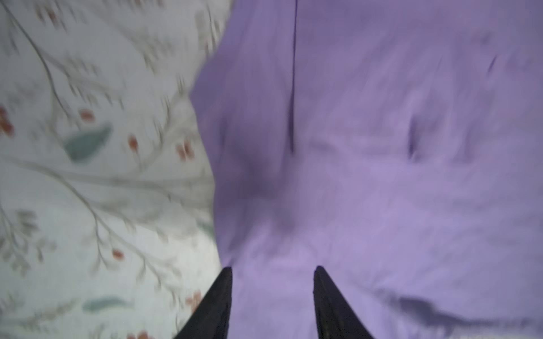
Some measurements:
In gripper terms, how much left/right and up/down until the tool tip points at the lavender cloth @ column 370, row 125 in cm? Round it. 7 to the right / 5 up
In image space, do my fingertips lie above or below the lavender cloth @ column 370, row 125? below
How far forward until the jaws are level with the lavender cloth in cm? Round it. 7
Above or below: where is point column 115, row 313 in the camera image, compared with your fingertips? below
